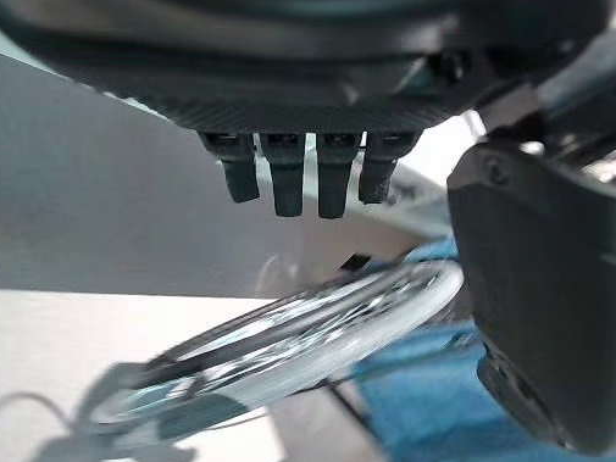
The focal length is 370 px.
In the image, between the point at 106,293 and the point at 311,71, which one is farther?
the point at 106,293

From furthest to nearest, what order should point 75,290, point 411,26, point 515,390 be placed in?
point 75,290 > point 515,390 > point 411,26

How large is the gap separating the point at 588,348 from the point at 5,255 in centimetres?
65.8

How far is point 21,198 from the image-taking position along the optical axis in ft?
1.86

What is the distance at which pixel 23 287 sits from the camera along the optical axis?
52.7cm

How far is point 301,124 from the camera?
8.1 cm

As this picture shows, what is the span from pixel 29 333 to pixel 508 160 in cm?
62.3

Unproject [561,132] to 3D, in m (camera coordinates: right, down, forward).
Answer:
(0.039, -0.015, 0.057)

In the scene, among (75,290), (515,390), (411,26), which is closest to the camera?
(411,26)

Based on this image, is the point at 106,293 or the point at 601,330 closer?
the point at 601,330

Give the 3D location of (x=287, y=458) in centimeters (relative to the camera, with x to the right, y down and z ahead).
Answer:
(-4.0, 43.4, 68.8)

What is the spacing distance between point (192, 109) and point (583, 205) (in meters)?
0.07

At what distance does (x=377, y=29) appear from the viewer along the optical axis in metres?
0.05

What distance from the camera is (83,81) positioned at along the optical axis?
2.53 inches

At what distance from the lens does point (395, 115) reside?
7.3 centimetres

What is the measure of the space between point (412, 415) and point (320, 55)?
0.45 m

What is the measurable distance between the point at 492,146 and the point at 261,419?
731mm

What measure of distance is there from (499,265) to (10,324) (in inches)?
24.38

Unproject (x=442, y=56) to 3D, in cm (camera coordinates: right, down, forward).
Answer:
(2.1, -2.7, 5.9)

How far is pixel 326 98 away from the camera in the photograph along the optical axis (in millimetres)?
64

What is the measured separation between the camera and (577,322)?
0.06 metres

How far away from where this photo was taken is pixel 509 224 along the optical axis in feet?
0.21
